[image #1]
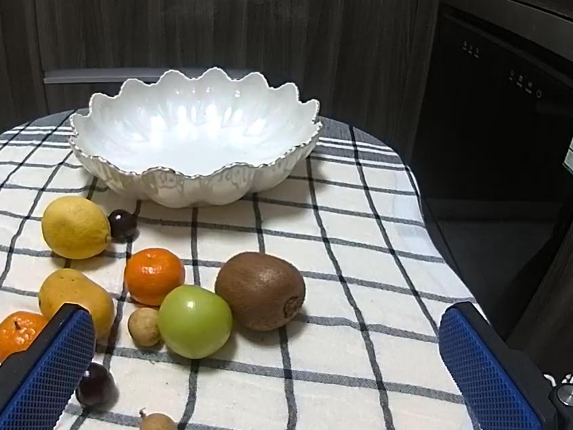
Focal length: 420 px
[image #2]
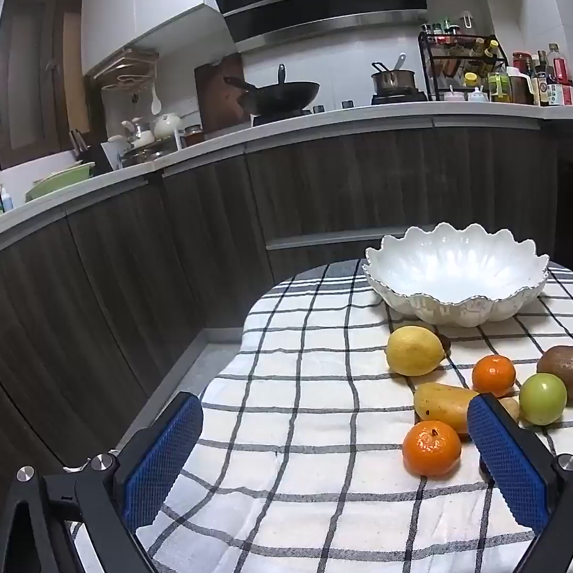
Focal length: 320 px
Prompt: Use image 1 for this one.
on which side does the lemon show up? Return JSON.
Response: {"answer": "left"}

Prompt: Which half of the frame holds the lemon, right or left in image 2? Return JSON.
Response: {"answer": "right"}

